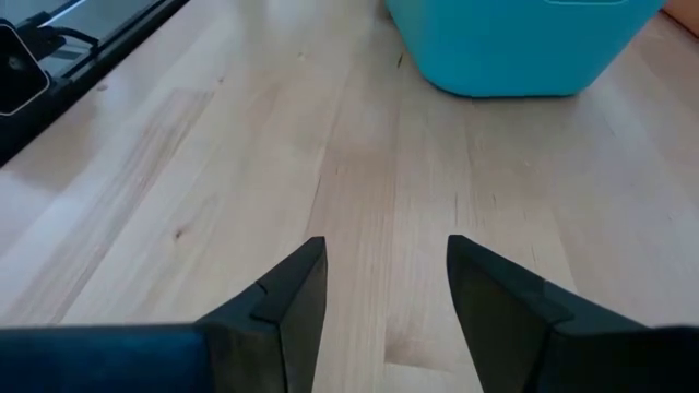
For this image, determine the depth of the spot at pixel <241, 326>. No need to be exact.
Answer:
6 centimetres
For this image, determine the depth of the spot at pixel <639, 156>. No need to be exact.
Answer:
25 centimetres
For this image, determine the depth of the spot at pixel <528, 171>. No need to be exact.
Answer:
24 centimetres
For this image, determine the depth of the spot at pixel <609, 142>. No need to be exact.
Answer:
26 centimetres
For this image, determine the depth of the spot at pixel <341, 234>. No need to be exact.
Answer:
19 centimetres
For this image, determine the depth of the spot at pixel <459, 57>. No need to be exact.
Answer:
26 centimetres
